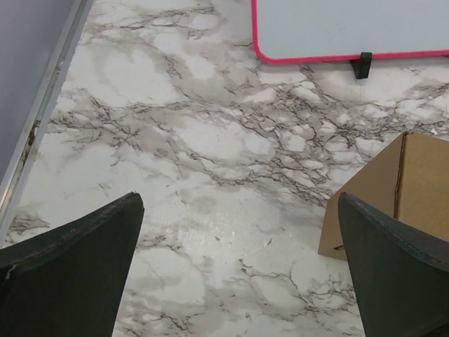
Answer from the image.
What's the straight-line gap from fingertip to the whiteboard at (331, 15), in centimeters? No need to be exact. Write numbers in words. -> thirty centimetres
